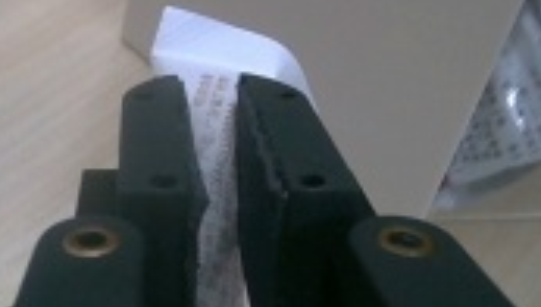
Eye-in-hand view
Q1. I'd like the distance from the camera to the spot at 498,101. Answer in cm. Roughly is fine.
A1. 19 cm

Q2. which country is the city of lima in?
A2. peru

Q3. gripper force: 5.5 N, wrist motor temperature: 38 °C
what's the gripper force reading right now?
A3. 5.5 N

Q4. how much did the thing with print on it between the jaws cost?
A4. can't tell from the photo

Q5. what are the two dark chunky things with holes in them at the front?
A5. the gripper's jaws

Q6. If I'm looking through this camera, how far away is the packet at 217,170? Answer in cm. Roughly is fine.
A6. 10 cm

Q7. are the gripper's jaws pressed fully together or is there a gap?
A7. there's a gap between them

